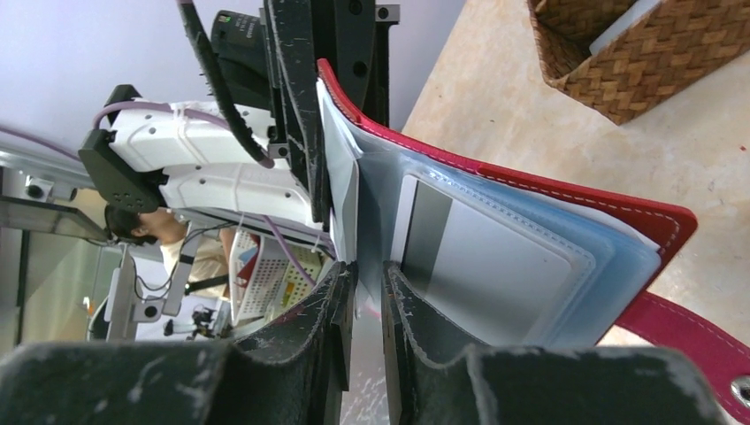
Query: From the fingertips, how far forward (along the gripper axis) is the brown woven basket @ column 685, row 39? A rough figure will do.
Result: approx. 6 inches
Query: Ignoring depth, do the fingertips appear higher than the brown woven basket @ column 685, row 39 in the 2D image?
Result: no
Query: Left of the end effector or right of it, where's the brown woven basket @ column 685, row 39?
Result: right
